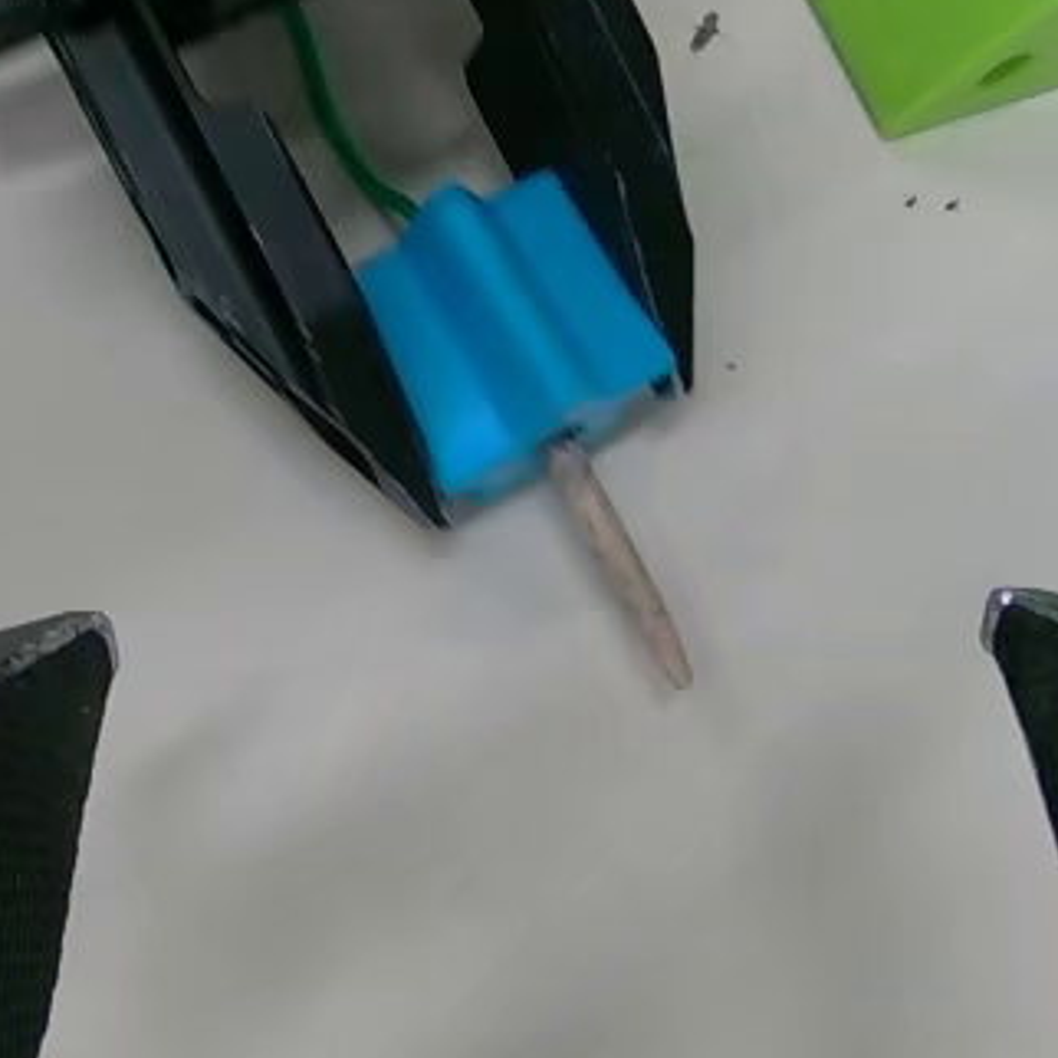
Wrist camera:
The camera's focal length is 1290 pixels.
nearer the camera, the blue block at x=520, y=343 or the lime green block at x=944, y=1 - the blue block
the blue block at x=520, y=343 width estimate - 2.9 centimetres
